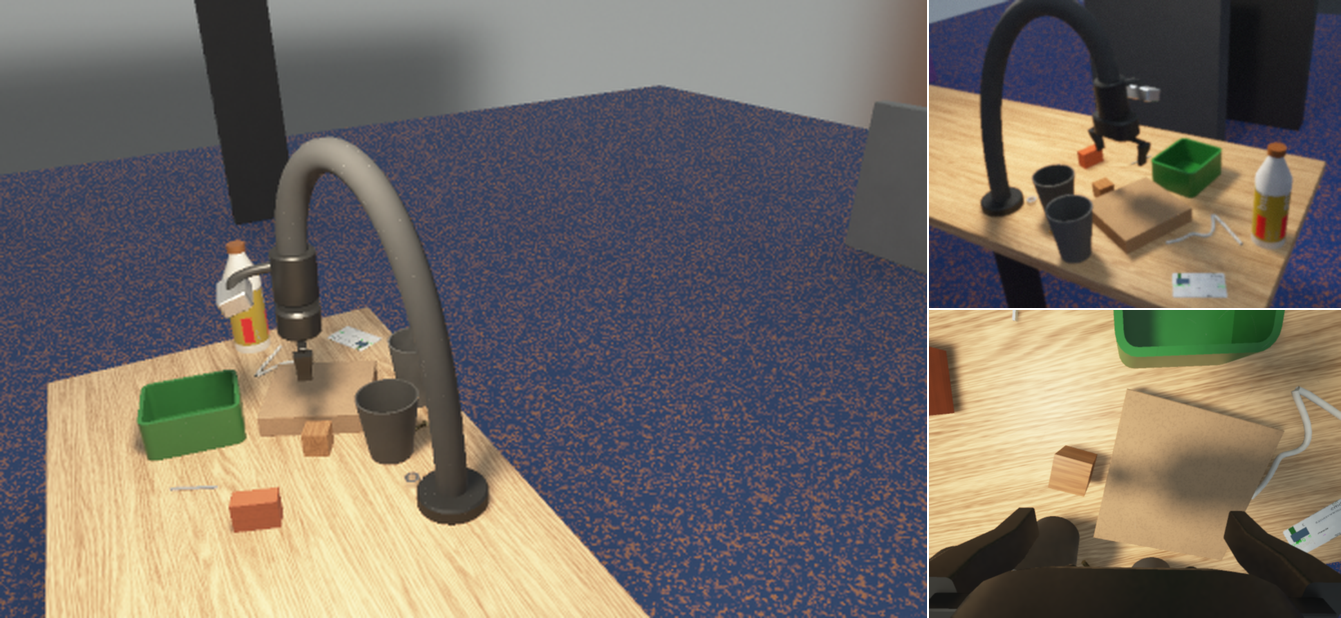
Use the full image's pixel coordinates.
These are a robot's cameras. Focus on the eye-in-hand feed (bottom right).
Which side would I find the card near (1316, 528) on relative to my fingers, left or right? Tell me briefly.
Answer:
From the hand's current position, the card near (1316, 528) is to the right.
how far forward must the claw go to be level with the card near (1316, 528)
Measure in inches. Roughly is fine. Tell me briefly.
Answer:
The axial distance from the jaws to the card near (1316, 528) is 5 inches.
